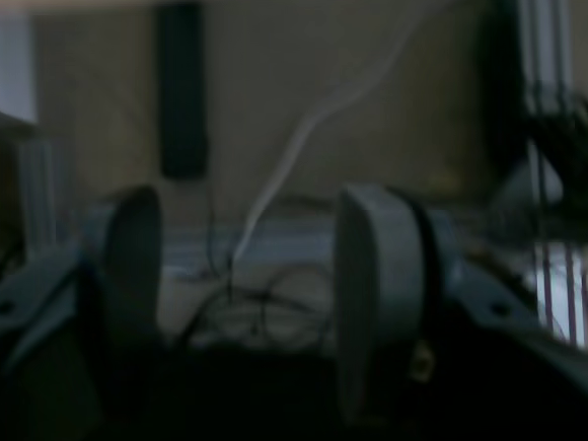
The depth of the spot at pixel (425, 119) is 80.5 cm.
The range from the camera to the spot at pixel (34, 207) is 94.0 cm.
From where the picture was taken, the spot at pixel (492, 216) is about 79.7 cm away.
